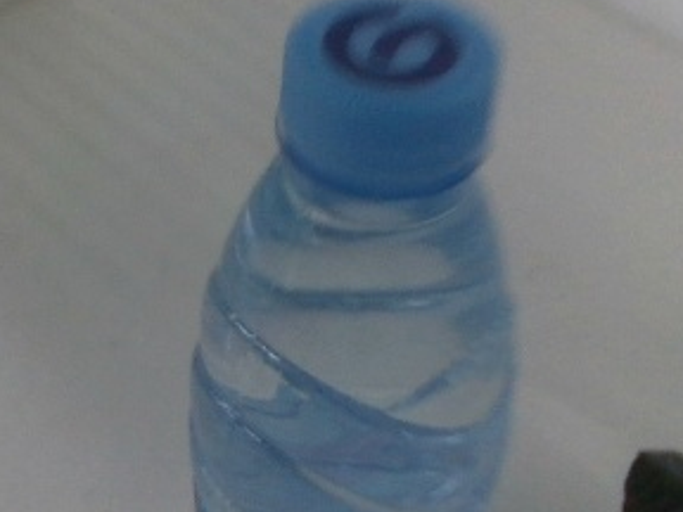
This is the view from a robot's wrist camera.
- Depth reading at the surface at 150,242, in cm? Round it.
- roughly 36 cm
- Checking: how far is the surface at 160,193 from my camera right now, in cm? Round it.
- roughly 38 cm
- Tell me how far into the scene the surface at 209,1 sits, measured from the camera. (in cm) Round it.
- roughly 46 cm
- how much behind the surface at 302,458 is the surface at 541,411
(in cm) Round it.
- roughly 12 cm
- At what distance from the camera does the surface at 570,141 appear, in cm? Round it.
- roughly 41 cm
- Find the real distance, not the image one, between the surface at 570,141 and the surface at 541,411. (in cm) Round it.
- roughly 13 cm
